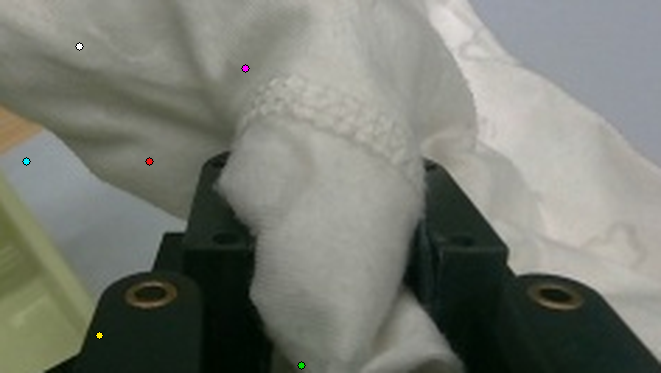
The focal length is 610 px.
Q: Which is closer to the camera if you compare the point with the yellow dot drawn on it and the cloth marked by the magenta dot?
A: The point with the yellow dot drawn on it
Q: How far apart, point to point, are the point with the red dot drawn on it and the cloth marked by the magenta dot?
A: Approximately 3.6 cm
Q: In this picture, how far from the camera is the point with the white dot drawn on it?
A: Approximately 10.1 cm
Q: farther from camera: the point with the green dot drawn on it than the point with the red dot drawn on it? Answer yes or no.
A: No
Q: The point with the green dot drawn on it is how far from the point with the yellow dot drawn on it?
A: Approximately 2.7 cm
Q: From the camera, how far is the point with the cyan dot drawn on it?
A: Approximately 30.1 cm
